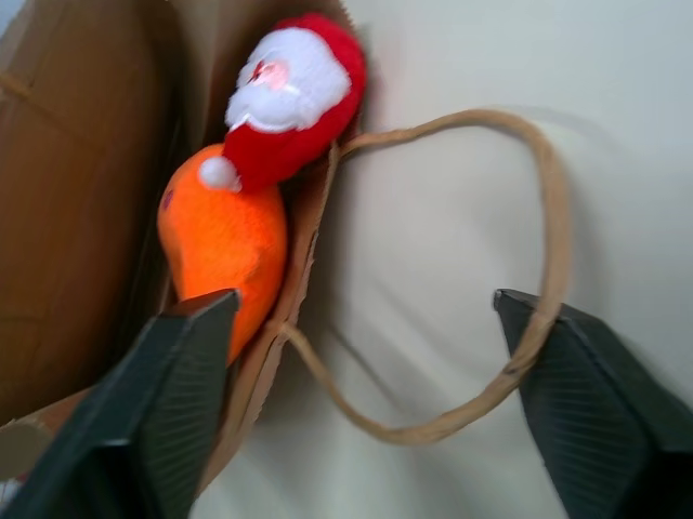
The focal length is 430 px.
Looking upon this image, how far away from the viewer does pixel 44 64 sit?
5.62 inches

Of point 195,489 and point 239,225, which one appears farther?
point 239,225

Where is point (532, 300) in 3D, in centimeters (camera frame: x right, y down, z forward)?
(3.8, 0.8, 8.4)

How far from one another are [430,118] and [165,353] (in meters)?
0.124

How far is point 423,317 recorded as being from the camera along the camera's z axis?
0.135m

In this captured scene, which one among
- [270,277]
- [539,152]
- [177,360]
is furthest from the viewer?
[270,277]

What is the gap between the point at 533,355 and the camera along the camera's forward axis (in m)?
0.078

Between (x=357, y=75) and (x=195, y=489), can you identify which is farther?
(x=357, y=75)

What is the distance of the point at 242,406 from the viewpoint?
139 millimetres

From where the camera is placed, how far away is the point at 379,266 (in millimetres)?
154

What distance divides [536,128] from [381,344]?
0.082 metres

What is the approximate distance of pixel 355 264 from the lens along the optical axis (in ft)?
0.534

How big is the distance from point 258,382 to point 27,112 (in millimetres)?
119

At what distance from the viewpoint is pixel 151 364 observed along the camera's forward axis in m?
0.063

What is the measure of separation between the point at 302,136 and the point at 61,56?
0.290 feet

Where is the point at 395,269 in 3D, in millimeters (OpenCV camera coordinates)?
(19, 4, 148)

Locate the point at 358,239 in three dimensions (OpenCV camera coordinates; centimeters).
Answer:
(0.7, -0.7, 16.3)

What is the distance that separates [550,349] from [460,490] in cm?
5.4

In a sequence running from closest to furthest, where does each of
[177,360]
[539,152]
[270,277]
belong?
[177,360] → [539,152] → [270,277]

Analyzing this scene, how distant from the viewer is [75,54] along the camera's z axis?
5.93 inches

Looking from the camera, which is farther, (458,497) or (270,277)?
(270,277)

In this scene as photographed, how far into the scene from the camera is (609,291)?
94 mm

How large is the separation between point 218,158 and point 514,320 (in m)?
0.114
